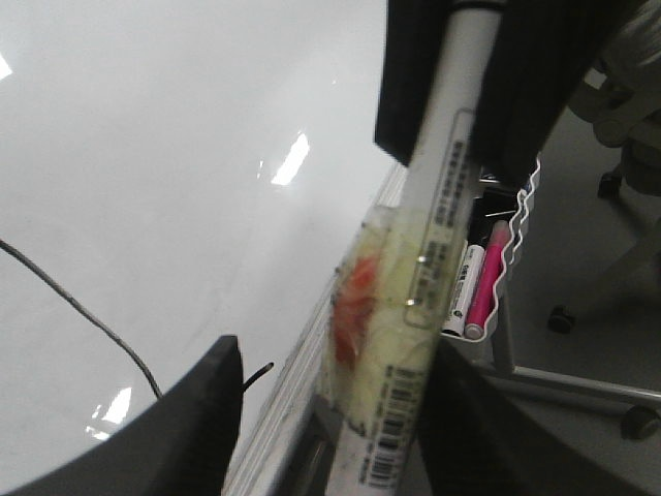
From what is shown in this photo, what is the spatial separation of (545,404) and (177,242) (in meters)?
1.000

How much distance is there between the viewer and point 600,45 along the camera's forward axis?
4.32 inches

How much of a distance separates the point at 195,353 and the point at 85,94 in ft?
0.445

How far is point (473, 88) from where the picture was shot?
103 millimetres

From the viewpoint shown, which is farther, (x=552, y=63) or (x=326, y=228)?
(x=326, y=228)

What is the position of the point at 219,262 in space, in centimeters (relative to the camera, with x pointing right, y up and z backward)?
(-5.4, -1.7, -24.8)

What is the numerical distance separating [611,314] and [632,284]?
3.92 inches

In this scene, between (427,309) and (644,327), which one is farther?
(644,327)

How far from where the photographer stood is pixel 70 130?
23.7 centimetres

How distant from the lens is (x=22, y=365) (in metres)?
0.191

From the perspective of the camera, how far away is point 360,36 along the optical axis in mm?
385

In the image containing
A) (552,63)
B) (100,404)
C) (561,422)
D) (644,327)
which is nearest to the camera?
(552,63)

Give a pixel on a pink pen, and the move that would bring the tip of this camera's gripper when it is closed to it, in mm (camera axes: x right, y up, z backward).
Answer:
[485,279], offset (135, -12, -328)

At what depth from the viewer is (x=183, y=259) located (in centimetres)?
23.9

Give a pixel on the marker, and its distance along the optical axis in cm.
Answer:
(466, 290), 44.0 cm

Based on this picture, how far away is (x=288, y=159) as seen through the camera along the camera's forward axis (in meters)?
0.298

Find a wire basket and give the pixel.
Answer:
(506, 269)

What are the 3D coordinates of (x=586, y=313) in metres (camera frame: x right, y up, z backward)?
(0.565, -0.191, -1.138)

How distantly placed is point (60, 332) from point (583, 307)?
3.838 feet

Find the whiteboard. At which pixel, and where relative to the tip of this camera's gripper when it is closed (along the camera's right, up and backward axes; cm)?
(155, 155), offset (-8.7, 6.9, -13.8)

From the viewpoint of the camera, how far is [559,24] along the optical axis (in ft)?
0.334
